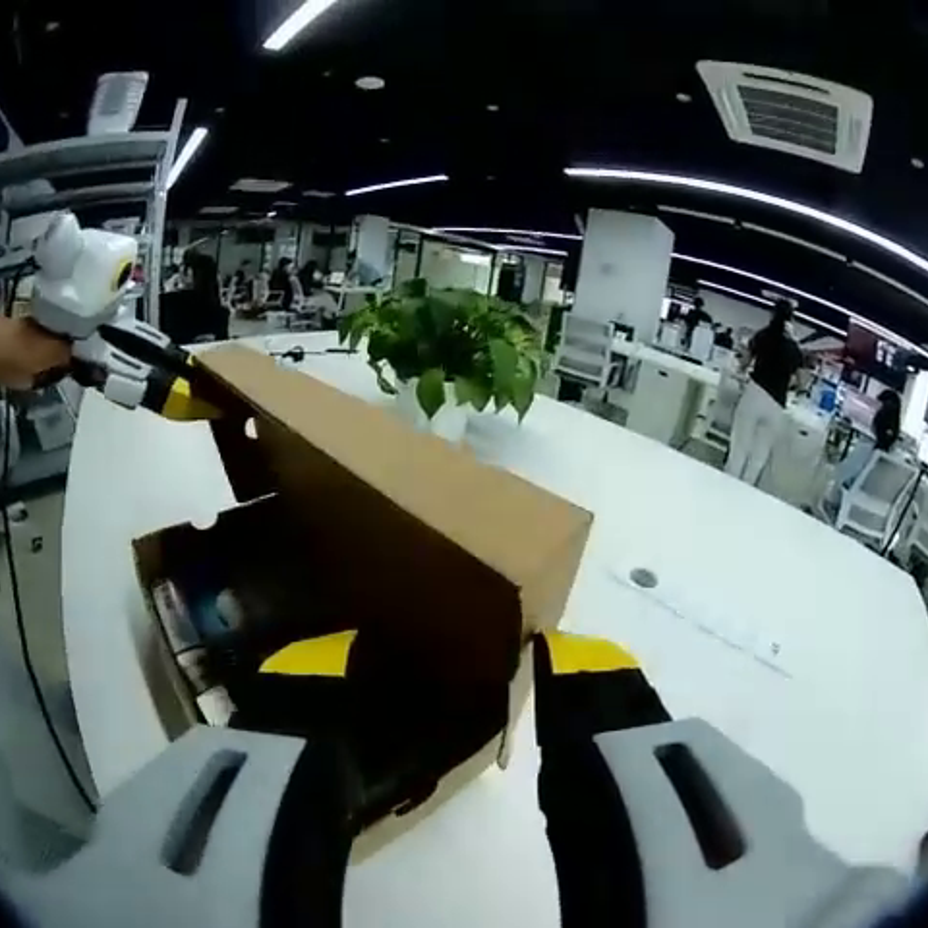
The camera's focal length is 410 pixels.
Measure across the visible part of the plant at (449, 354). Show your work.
Physical size: about 35.7 cm
Edge pixels: (338, 329), (538, 375)
Size in the image = sqrt((538 - 338)^2 + (375 - 329)^2) = 205 px
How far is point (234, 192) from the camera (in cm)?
474.9
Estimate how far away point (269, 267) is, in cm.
547.1
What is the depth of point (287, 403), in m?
0.180
